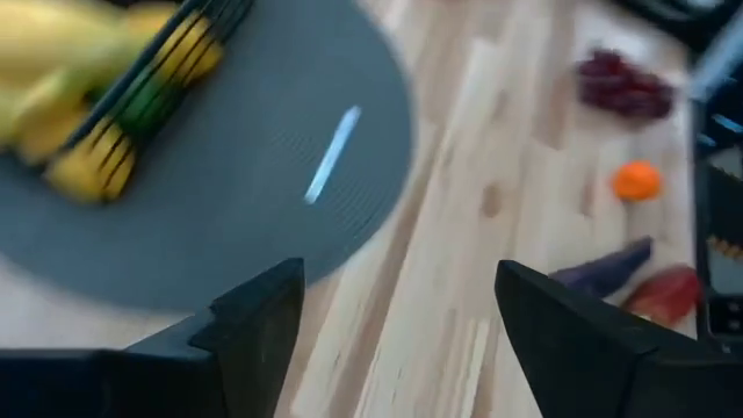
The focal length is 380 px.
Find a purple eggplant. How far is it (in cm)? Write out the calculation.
Position in the image: (597, 278)
Opposite edges: (601, 258), (614, 292)
Apparent size = √((614 − 601)² + (292 − 258)²) = 36 px
Actual size ≈ 3.3 cm
Depth = focal length × actual size / apparent size = 380 × 3.3 / 36 = 34.8 cm
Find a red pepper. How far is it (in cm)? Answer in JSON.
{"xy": [664, 297], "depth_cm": 34.3}
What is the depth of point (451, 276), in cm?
32.2
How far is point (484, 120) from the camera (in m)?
0.392
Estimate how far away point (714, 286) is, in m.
0.400
